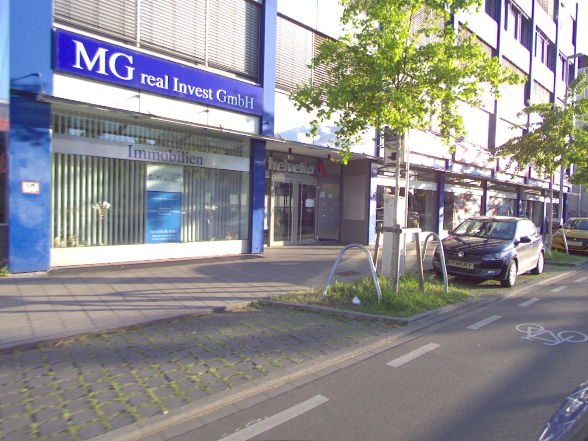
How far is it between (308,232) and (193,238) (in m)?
7.25

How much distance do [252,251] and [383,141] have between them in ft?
14.7

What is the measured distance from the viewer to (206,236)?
385 inches

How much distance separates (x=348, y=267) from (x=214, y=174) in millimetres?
4267

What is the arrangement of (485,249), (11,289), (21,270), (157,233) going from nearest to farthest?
1. (11,289)
2. (21,270)
3. (485,249)
4. (157,233)

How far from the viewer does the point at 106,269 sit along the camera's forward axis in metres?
6.92

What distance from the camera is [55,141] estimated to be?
6915 millimetres

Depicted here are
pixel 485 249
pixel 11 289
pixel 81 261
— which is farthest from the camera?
pixel 485 249

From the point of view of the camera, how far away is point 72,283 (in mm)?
5863

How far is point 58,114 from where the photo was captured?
733cm

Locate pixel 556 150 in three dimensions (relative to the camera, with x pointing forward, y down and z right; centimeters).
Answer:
(1222, -224, 864)

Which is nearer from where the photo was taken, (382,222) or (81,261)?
(382,222)

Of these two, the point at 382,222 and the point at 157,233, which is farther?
the point at 157,233

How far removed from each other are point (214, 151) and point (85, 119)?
10.1 feet

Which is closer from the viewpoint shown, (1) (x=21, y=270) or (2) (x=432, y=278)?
(1) (x=21, y=270)

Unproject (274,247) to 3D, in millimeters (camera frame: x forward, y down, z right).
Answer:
(11244, 805, -607)

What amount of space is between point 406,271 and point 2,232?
309 inches

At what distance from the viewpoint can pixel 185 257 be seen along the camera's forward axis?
8.67m

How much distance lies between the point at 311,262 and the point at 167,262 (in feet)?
11.0

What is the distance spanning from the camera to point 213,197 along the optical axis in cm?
980

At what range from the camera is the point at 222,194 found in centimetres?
1118

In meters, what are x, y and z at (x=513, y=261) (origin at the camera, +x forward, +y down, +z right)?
(7.84, 0.84, 4.65)

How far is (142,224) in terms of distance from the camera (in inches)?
349
